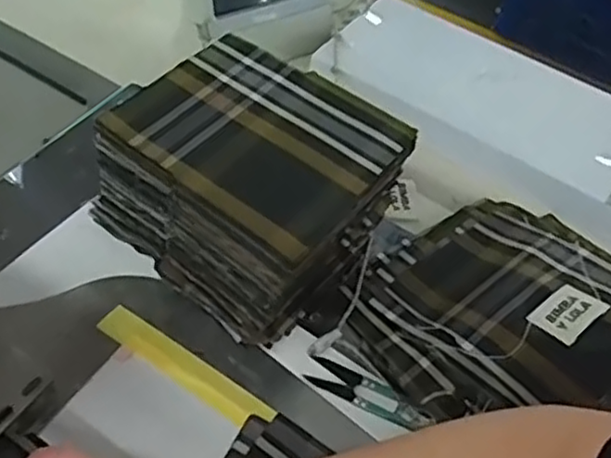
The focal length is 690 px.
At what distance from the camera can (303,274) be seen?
45.3 centimetres

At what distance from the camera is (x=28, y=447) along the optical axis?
0.422 m

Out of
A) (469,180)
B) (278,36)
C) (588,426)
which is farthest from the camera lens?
(278,36)

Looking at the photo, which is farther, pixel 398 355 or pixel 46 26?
pixel 46 26

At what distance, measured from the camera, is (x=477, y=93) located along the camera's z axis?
0.773m

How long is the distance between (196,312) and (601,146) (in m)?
0.471

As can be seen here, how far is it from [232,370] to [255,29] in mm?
395

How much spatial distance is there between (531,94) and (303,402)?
1.435 feet

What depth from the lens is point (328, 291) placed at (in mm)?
515

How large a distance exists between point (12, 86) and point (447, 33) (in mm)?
450

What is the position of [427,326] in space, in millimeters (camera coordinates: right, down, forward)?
(89, 72, 511)

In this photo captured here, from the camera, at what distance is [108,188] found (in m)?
0.497

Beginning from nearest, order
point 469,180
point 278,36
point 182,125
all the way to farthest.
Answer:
point 182,125, point 469,180, point 278,36

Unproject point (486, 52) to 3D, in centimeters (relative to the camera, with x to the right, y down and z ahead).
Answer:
(18.8, -18.5, 73.8)

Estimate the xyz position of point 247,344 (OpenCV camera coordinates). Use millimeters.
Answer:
(-42, 82, 488)

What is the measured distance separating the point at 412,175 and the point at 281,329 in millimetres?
221

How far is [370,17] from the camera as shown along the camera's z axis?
79.9 centimetres

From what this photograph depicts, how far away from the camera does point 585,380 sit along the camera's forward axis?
47.9 cm

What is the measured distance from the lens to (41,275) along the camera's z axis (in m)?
0.502

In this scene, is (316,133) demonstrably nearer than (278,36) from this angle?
Yes

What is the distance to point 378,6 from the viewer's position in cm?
78.3

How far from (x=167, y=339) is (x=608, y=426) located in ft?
0.918

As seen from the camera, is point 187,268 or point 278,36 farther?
point 278,36
